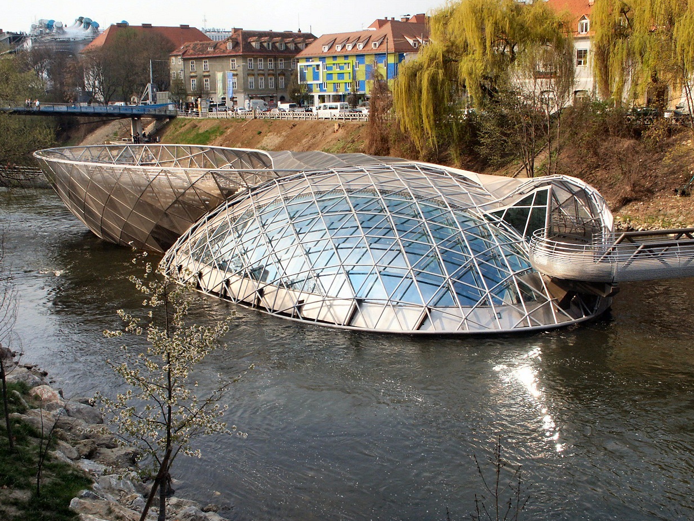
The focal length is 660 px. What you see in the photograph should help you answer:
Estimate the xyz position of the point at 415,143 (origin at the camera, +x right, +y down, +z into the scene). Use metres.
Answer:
(5.49, -9.33, 52.44)

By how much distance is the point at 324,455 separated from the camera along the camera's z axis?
16.5 meters

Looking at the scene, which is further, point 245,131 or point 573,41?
point 245,131

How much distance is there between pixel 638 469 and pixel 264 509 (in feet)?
28.9

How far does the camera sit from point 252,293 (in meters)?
26.8

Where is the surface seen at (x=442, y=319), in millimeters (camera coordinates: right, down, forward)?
(3328, 2033, 22809)

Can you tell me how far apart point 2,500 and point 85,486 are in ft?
5.72

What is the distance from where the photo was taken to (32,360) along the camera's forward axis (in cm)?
2312

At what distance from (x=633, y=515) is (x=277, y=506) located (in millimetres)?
7712

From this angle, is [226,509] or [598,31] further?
[598,31]

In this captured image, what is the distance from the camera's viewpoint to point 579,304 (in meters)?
24.7

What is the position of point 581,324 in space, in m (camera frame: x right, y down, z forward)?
(8.61, 2.34, 24.20)

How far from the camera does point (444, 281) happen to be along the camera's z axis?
2345 cm

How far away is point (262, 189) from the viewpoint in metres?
32.1

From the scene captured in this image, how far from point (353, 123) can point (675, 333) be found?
158 ft

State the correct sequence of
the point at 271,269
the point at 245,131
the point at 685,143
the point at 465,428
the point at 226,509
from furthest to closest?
1. the point at 245,131
2. the point at 685,143
3. the point at 271,269
4. the point at 465,428
5. the point at 226,509

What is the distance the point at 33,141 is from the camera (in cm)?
3753

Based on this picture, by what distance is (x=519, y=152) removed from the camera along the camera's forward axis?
48.0m

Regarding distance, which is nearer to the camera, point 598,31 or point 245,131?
point 598,31

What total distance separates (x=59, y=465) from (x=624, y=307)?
70.5ft

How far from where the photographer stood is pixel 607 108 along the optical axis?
152ft

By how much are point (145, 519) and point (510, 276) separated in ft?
50.8

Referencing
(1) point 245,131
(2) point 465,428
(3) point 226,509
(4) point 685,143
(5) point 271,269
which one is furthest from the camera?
(1) point 245,131
